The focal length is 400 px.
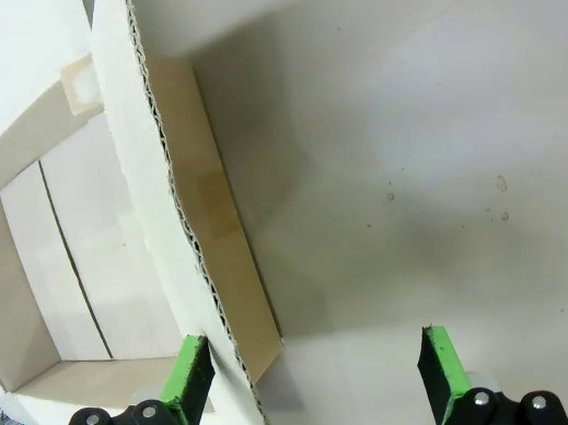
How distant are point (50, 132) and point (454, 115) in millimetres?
343

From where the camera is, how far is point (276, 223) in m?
0.301

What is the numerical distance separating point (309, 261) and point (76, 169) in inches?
10.03

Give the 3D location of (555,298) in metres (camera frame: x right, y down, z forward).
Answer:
(0.198, 0.061, 0.236)

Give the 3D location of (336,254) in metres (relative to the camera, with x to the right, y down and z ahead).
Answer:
(0.039, 0.031, 0.290)

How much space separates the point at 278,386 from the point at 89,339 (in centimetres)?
24.1

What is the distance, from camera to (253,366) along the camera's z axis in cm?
27.2

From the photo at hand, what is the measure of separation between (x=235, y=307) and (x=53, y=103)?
210 millimetres

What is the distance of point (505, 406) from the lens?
88 mm

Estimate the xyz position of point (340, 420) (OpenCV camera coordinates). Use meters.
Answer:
(0.051, 0.188, 0.322)

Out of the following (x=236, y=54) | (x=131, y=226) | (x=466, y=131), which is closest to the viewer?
(x=466, y=131)

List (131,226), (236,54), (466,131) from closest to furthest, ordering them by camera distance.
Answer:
(466,131) < (236,54) < (131,226)

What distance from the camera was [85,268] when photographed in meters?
0.391

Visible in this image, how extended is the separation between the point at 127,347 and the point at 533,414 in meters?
0.408

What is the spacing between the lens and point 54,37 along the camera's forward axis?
0.218m

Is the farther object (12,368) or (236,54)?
(12,368)

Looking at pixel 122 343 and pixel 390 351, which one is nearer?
pixel 390 351

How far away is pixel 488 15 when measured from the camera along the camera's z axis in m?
0.216

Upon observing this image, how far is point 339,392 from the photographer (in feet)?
1.034

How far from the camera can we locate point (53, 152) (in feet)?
1.227

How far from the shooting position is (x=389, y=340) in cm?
28.9

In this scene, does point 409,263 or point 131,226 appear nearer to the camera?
point 409,263

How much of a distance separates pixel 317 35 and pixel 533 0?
15.5 centimetres
